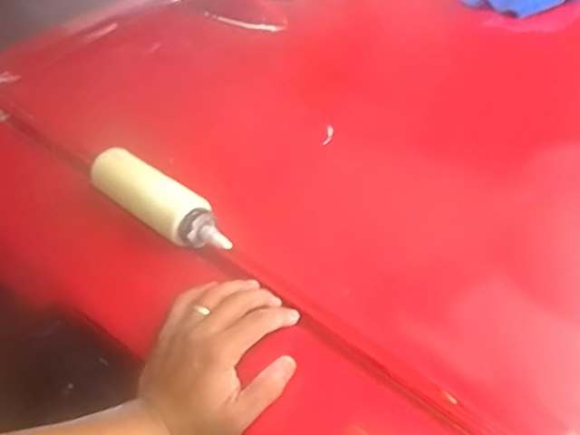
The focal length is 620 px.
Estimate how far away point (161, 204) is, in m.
0.61
